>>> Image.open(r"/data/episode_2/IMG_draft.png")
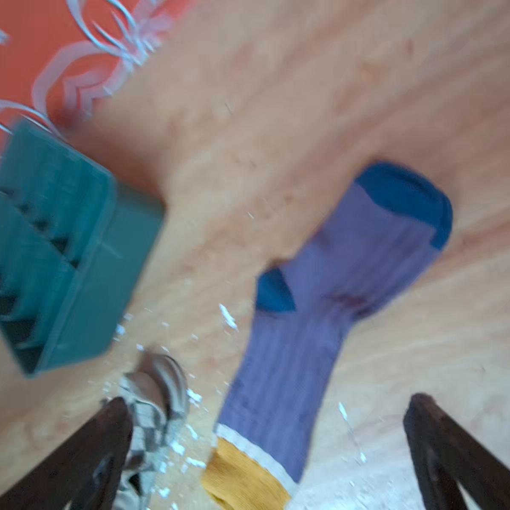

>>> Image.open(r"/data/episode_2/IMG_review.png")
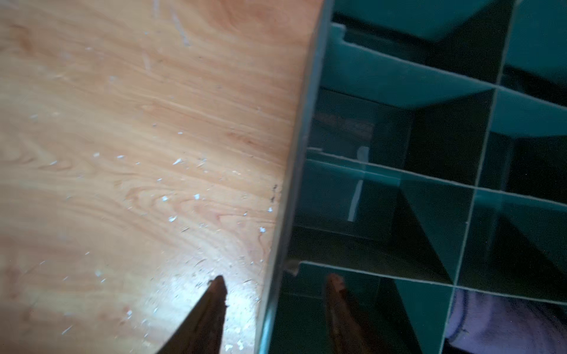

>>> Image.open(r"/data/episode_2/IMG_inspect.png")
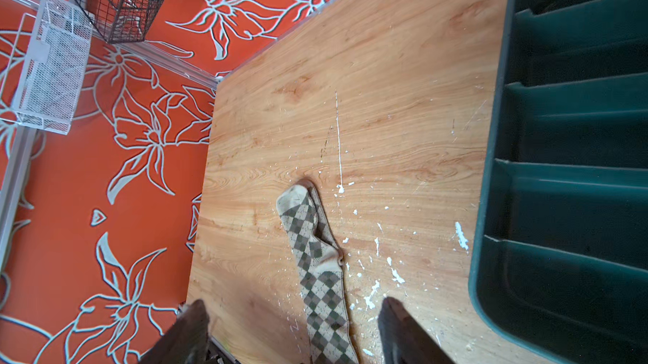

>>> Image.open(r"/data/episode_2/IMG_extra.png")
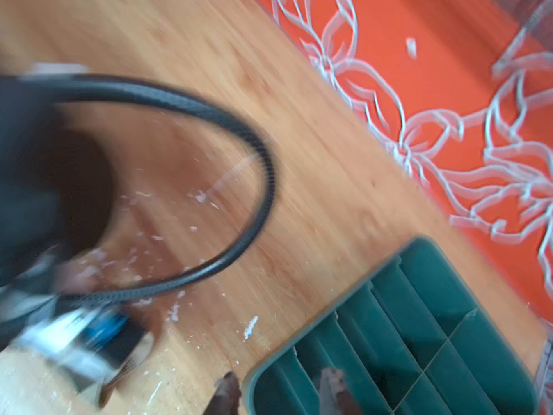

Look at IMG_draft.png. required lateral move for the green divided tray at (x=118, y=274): left
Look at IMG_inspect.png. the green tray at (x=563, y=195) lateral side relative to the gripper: right
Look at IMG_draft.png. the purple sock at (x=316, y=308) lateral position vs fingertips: 44 millimeters right
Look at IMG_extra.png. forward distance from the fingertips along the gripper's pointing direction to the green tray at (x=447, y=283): 239 millimeters
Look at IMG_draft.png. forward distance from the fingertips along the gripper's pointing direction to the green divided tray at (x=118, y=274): 233 millimeters
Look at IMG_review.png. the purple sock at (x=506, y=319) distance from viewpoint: 139 millimeters
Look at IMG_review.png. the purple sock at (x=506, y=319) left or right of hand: right
